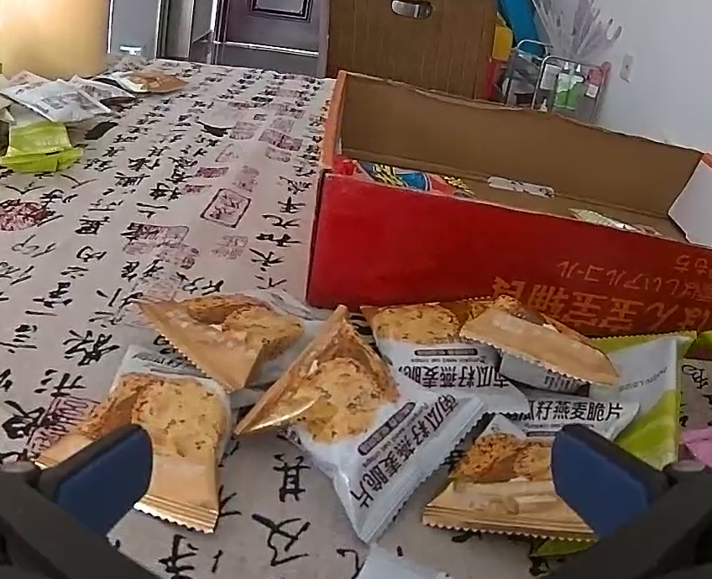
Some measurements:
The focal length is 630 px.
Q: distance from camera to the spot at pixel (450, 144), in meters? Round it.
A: 0.50 meters.
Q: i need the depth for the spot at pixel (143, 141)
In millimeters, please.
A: 470 millimeters.
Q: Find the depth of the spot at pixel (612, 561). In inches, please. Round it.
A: 3 inches.
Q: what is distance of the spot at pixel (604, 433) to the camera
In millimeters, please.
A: 216 millimeters.
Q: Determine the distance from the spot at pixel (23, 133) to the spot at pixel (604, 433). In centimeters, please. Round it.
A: 41 centimeters.
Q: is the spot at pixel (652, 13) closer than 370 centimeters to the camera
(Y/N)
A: Y.
